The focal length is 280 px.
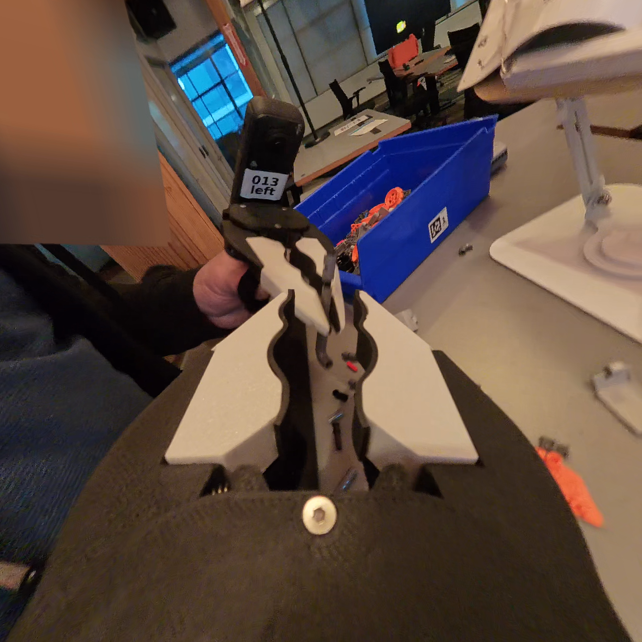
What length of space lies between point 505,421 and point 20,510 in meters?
0.242

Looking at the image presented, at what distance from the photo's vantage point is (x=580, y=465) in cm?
18.1

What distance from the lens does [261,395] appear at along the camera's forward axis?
0.253 ft

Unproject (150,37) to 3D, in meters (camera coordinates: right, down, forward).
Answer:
(-2.588, -4.334, 4.333)

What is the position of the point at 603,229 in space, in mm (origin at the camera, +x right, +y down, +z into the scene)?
(292, -95, 288)

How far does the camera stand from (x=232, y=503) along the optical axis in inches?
2.01

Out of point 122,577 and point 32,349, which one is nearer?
point 122,577

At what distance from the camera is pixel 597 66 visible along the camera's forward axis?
0.576ft

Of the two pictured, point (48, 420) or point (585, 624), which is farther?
point (48, 420)

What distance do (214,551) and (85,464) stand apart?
21.9cm

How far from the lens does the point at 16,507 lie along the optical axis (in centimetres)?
15.8

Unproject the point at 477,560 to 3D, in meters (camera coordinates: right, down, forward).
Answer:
(0.025, 0.037, 0.045)

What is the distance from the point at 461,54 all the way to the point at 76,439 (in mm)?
2956

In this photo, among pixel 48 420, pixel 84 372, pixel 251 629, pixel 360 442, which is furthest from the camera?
pixel 84 372

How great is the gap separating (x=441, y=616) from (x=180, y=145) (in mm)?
5307

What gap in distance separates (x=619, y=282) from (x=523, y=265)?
3.07 inches

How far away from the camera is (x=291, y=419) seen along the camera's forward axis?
28.2 centimetres

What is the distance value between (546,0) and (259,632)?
34.8 cm

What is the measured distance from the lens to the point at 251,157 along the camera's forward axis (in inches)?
9.00

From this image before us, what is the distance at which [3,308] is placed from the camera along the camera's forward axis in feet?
0.672

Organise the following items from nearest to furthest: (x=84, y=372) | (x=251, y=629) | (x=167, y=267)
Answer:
(x=251, y=629), (x=84, y=372), (x=167, y=267)

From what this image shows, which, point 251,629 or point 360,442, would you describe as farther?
point 360,442

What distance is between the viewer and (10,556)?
0.148 meters
